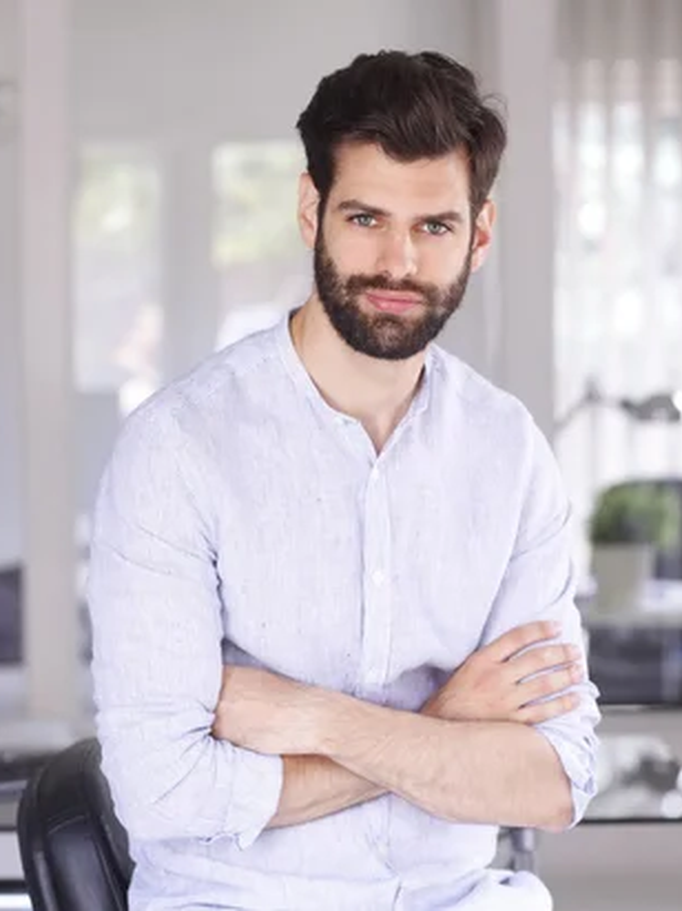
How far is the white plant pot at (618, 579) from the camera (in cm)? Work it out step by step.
Edge pixels: (622, 544), (622, 613)
Real size ≈ 15.7 cm
Size in the image = 613 - 544 = 69 px
Focal length ≈ 2420 px
Distance = focal length * real size / size in the image = 2420 * 15.7 / 69 = 550.6 cm
